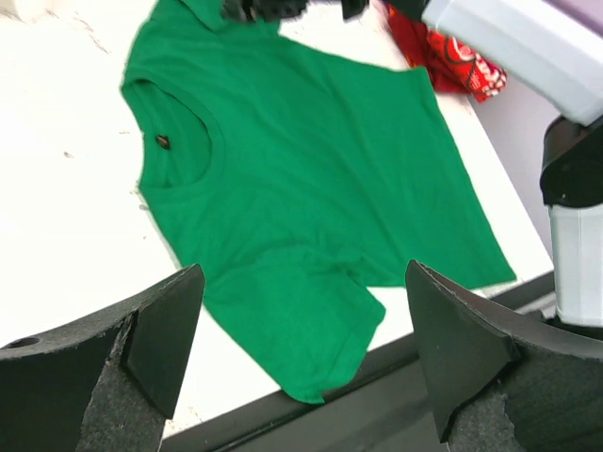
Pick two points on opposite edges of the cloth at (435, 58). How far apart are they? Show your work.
Real size ≈ 26.1 cm
Edge pixels: (390, 30), (494, 95)
Size in pixels = √((494 - 390)² + (95 - 30)²) = 123 px
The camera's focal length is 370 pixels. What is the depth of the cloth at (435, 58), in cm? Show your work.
Depth = focal length · real size / size in pixels = 370 · 26.1 / 123 = 78.5 cm
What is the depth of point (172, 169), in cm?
40.7
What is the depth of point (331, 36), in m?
0.68
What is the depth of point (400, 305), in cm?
50.3
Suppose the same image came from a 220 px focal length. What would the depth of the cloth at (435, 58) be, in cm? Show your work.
Depth = focal length · real size / size in pixels = 220 · 26.1 / 123 = 46.7 cm
